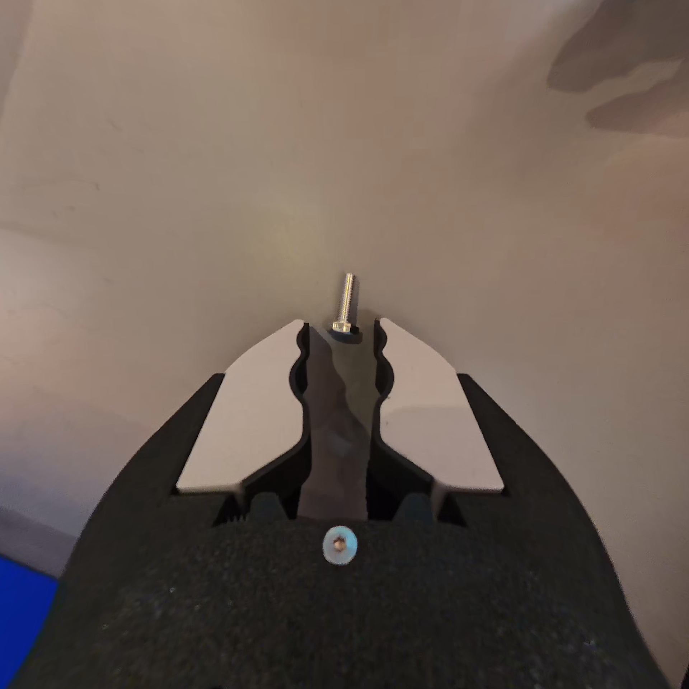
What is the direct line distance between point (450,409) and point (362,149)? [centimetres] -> 13.6cm
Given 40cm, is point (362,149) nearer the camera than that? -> yes
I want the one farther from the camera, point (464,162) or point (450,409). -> point (464,162)
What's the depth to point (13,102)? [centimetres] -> 15.8cm
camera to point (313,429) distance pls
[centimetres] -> 14.9cm
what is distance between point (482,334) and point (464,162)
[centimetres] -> 8.5cm
